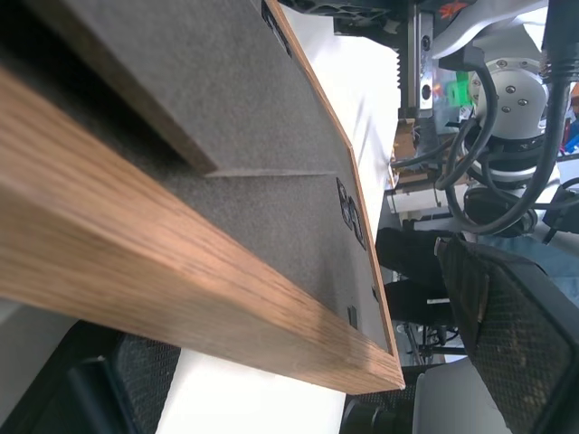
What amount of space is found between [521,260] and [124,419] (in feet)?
0.26

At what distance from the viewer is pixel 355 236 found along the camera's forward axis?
0.12 m

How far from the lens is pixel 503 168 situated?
0.890ft

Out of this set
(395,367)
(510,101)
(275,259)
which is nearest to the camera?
(275,259)

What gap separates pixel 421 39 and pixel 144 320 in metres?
0.14

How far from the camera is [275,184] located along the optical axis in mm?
73

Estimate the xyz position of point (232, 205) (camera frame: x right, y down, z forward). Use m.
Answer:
(-0.010, -0.002, 0.061)

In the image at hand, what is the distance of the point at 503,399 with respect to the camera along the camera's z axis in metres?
0.07

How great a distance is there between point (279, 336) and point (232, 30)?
0.06m

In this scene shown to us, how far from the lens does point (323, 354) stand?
0.240 feet

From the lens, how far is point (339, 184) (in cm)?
12.4

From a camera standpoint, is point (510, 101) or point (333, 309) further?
point (510, 101)

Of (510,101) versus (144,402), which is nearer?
(144,402)

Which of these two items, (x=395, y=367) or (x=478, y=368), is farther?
(x=395, y=367)

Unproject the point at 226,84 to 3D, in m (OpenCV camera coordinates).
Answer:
(-0.011, -0.024, 0.064)

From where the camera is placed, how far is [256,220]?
6.6cm

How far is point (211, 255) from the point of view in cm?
5.1

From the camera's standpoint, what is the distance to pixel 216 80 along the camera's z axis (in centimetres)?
6.1

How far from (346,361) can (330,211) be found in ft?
0.14

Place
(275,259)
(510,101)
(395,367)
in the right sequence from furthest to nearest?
(510,101) > (395,367) > (275,259)

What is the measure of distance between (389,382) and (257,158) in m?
0.08

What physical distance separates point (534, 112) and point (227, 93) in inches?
9.90

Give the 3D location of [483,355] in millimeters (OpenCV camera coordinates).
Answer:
(41, 29, 75)
